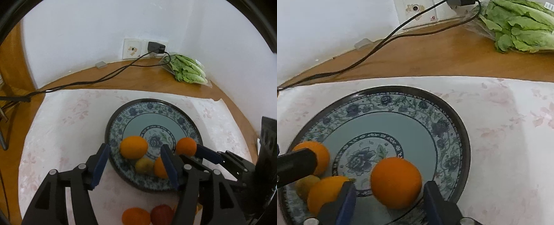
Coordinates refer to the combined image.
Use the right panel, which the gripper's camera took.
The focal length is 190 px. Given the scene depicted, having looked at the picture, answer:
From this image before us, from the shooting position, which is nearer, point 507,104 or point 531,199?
point 531,199

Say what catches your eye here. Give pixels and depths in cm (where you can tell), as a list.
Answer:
- yellowish fruit (304, 184): 12.5 cm
- orange (316, 153)
- blue-patterned plate (456, 126): 15.7 cm
- plugged-in charger cable (384, 42)

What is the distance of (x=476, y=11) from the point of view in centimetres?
31.5

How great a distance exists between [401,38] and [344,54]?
5.09 inches

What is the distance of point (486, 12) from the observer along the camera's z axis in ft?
0.99

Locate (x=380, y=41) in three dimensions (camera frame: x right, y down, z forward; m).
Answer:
(-0.073, -0.158, 0.401)

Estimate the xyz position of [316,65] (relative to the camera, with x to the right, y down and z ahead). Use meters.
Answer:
(-0.221, -0.114, 0.389)

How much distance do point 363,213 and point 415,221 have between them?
42mm

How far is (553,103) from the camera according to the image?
17.9cm

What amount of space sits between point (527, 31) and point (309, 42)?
42.5 cm

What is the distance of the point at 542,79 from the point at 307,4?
0.43 meters

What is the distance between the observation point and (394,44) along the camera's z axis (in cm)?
36.7

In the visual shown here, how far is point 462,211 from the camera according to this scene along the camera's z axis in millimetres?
120

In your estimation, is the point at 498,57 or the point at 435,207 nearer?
the point at 435,207

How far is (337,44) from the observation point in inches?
15.05

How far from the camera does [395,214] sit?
0.12 m

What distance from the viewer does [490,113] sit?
185 mm

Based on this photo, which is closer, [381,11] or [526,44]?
[526,44]
